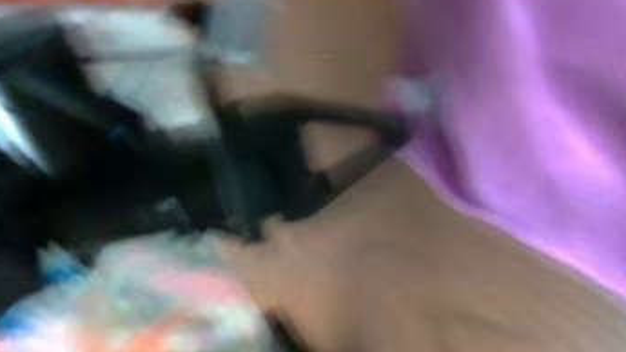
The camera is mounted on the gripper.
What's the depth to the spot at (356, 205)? Roughly 46.6cm from the viewpoint.
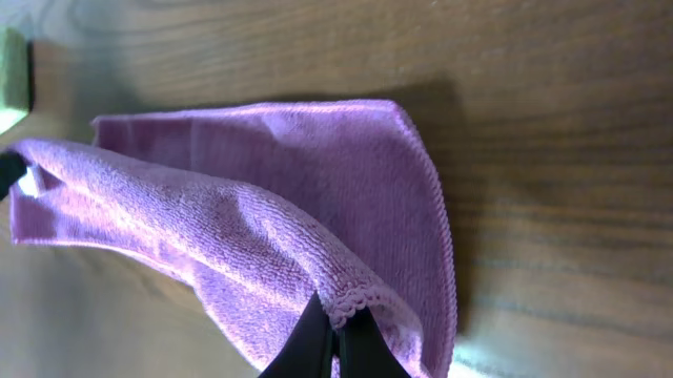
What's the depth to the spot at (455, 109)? Roughly 13.9cm from the viewpoint.
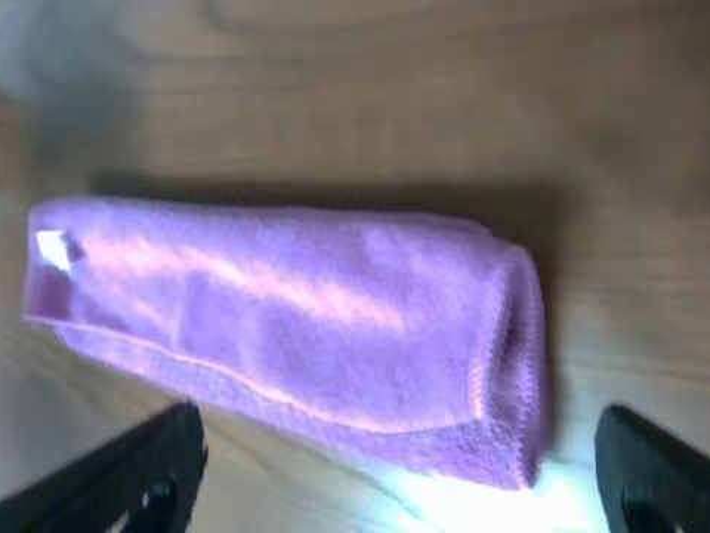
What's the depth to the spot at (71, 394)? Roughly 36.2cm from the viewpoint.
